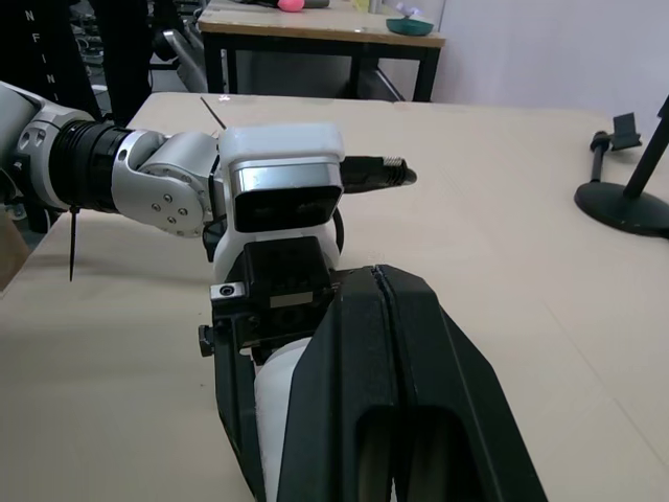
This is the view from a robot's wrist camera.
Which sits closer to the camera, pixel column 570, row 200 or pixel column 194, row 227, in this frame? Pixel column 194, row 227
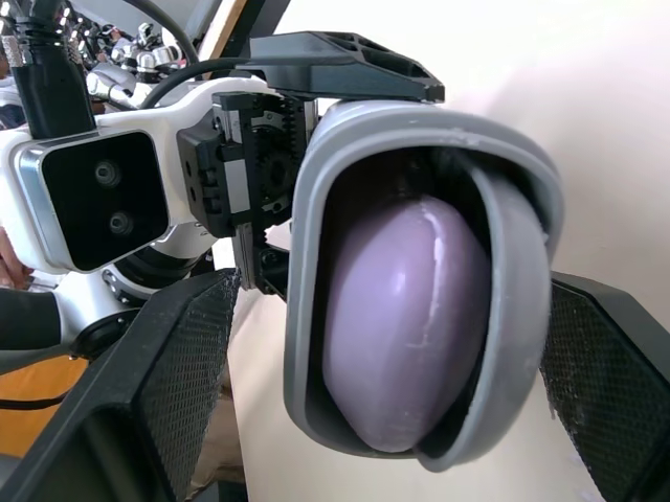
Which sits closer to the camera, pixel column 262, row 65 or pixel column 107, row 326, in this frame? Pixel column 262, row 65
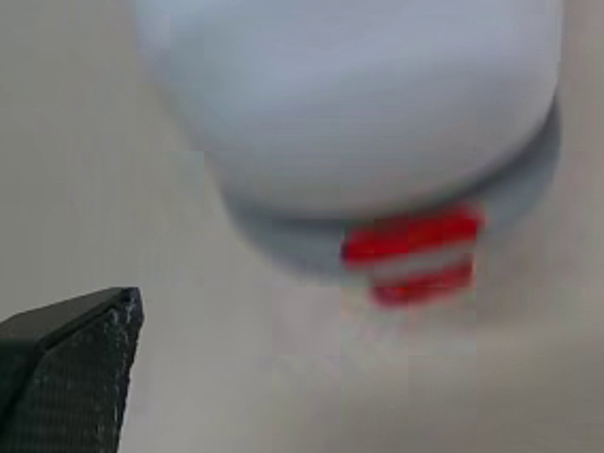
Which sits closer to the camera, pixel column 541, row 152 or pixel column 84, row 373, in this frame? Pixel column 84, row 373
